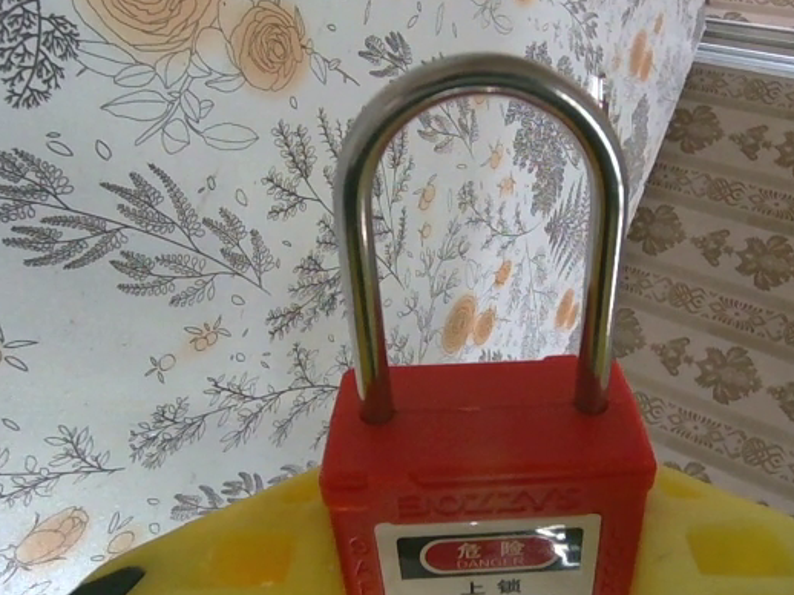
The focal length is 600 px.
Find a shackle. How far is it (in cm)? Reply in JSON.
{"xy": [479, 74], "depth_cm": 6.3}
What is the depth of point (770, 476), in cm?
64.9
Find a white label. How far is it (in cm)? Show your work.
Location: (495, 583)
Opposite edges: (383, 580), (593, 580)
Size in pixels = 593 − 383 = 210 px
True size ≈ 2.8 cm
Distance from the camera = focal length × true size / size in pixels = 600 × 2.8 / 210 = 8.0 cm
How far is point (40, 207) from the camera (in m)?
0.14
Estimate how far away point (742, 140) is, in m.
0.74
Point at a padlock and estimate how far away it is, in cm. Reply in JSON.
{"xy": [485, 485], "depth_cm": 6.9}
